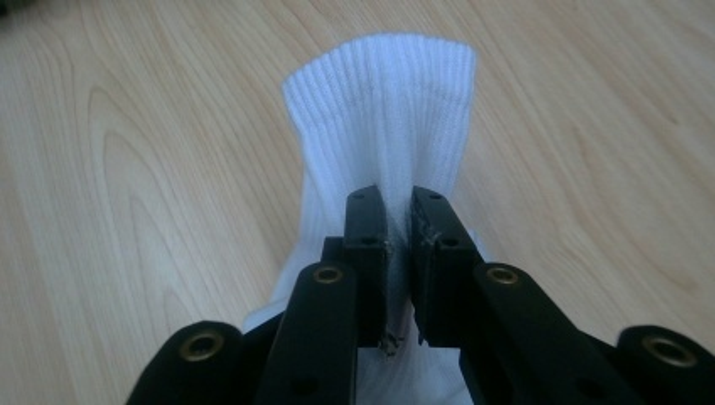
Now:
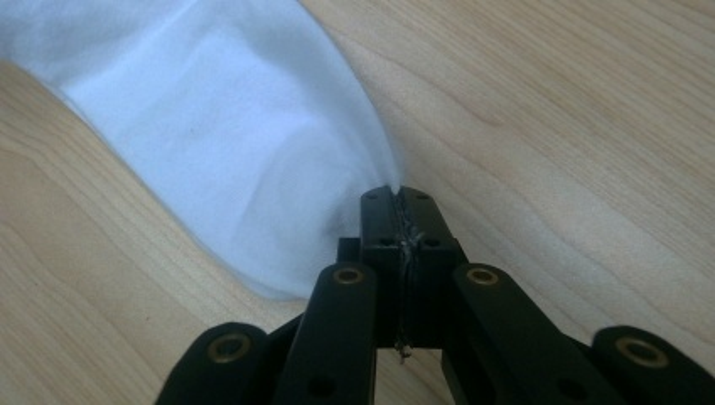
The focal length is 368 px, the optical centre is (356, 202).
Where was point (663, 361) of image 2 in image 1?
on the gripper
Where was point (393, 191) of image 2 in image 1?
moved
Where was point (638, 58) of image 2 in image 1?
out of view
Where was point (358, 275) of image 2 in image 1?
on the gripper
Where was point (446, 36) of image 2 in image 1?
out of view
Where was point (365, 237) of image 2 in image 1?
on the gripper
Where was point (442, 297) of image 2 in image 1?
on the gripper
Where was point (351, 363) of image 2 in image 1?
on the gripper
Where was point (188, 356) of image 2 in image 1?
on the gripper
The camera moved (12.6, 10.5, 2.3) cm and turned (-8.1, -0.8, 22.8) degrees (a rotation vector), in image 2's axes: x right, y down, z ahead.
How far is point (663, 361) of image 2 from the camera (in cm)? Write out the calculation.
Match in image 1: it moves with the camera, so can't triangulate
Depth by eye: about 5.3 cm
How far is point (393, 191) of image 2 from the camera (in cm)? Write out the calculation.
Match in image 1: it moved, so can't triangulate
Depth by eye: about 10.7 cm
